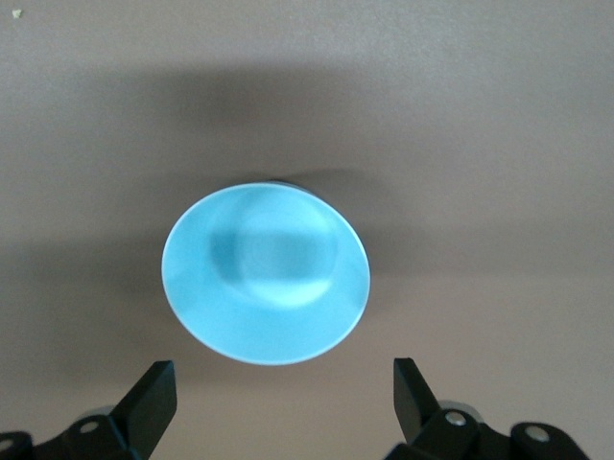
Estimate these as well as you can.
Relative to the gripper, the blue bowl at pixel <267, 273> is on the left.
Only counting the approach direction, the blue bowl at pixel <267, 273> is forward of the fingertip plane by 10 cm.
